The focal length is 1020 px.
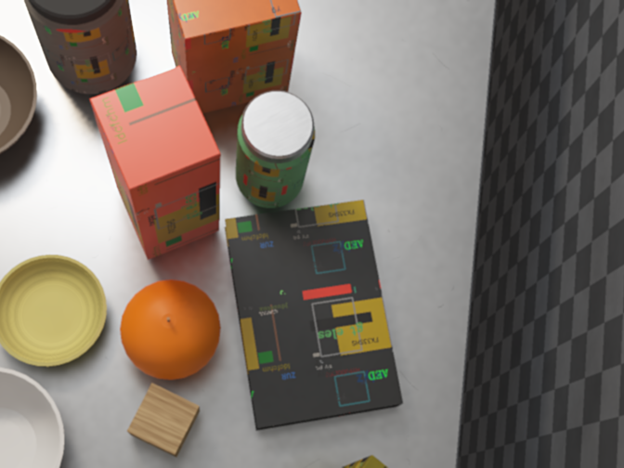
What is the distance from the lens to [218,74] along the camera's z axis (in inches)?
34.40

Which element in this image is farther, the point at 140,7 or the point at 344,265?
the point at 140,7

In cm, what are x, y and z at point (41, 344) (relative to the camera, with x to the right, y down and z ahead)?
(-23.0, 9.4, 87.2)

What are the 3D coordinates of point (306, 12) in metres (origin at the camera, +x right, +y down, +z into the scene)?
(-0.005, -0.213, 0.984)

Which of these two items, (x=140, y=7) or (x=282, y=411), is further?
(x=140, y=7)

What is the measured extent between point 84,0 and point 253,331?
30.2 cm

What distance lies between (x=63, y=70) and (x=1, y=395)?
28.2 centimetres

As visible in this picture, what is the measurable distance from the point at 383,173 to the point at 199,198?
214 mm

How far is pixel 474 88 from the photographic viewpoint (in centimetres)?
97.8

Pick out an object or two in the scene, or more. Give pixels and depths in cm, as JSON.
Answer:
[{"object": "box", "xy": [233, 47], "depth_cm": 83.2}, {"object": "book", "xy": [311, 314], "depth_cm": 87.8}, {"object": "bowl", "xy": [48, 310], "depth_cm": 88.2}]

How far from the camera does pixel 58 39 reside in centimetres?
83.3

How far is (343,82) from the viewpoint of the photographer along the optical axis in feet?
3.175

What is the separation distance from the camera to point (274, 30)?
2.700 ft

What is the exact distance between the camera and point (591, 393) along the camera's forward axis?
0.918 meters

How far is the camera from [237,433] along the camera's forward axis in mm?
872

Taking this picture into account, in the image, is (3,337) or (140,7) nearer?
(3,337)

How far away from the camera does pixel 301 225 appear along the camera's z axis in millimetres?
898

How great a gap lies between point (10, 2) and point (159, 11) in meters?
0.137
